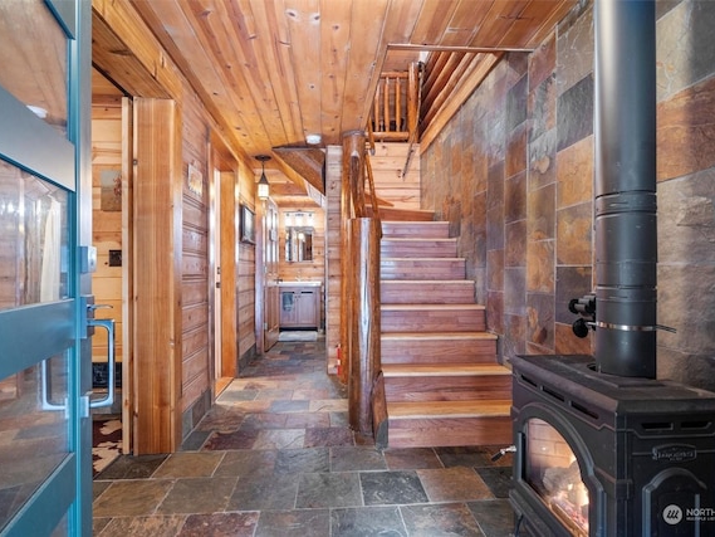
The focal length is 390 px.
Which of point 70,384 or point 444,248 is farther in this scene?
point 444,248

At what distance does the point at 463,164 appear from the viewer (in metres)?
3.34

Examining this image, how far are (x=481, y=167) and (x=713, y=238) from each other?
187 cm

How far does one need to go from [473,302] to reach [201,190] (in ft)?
7.44

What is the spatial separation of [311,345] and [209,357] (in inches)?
105

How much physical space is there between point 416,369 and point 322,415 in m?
0.81

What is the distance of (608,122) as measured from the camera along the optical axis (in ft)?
3.89

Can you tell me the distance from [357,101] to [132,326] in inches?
83.6

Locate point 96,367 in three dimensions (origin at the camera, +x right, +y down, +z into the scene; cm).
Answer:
(-198, 75, 292)

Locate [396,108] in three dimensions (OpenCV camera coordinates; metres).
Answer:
(0.52, -2.15, 5.23)

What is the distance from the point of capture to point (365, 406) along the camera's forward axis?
8.15 feet

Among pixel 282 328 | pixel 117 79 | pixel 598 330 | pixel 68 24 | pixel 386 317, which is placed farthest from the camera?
pixel 282 328

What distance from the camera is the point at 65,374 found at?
3.29ft

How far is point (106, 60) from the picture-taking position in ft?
6.02

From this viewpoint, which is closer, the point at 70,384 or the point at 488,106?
the point at 70,384

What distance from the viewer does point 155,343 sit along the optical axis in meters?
2.20

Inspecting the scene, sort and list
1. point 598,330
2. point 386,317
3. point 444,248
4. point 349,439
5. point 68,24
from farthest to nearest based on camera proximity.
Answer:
point 444,248
point 386,317
point 349,439
point 598,330
point 68,24

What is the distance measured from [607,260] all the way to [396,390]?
156 cm

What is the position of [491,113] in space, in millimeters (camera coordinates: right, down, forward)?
(948, -1090, 2741)

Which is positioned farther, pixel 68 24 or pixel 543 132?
pixel 543 132

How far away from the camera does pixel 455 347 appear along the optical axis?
271 centimetres

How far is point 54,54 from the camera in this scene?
951 millimetres

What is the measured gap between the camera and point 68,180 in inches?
38.6
